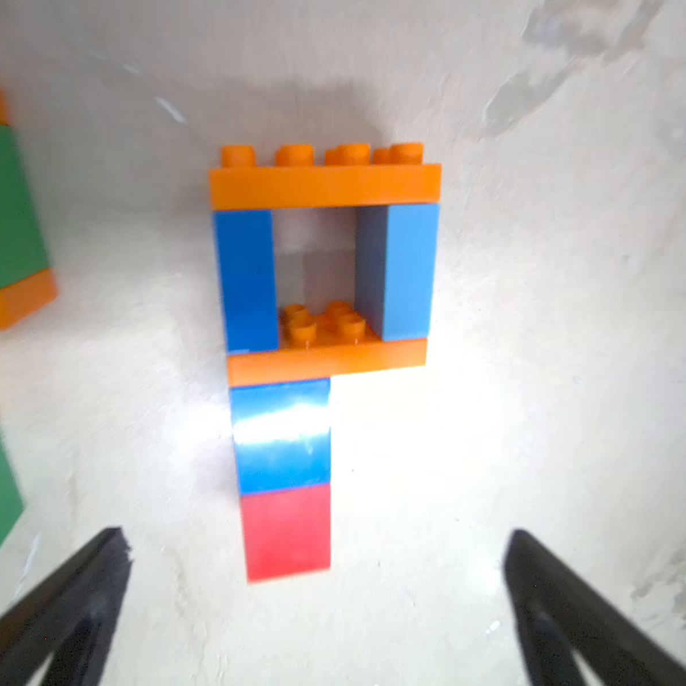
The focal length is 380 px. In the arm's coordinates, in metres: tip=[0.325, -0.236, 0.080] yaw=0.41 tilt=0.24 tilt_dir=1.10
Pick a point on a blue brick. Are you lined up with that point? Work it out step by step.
Blue brick: pixel (279, 413)
Spot straight below the gripper: (298, 462)
Error right in the image ~ -0.005 m
Error up in the image ~ 0.018 m
Image right, in the arm's axes = (cos(yaw), sin(yaw)) = (cos(0.41), sin(0.41)) = (0.917, 0.399)
Image up, in the arm's axes = (-sin(yaw), cos(yaw)) = (-0.399, 0.917)
Move = error right * image right + error up * image up = -0.005 * (0.917, 0.399) + 0.018 * (-0.399, 0.917) = (-0.012, 0.015) m
Target = tip + move = (0.325, -0.236) + (-0.012, 0.015) = (0.313, -0.221) m
Length of the move = sqrt((-0.012)**2 + 0.015**2) = 0.019 m
Lined up (within 0.02 m)? 0.019 < 0.02, so yes
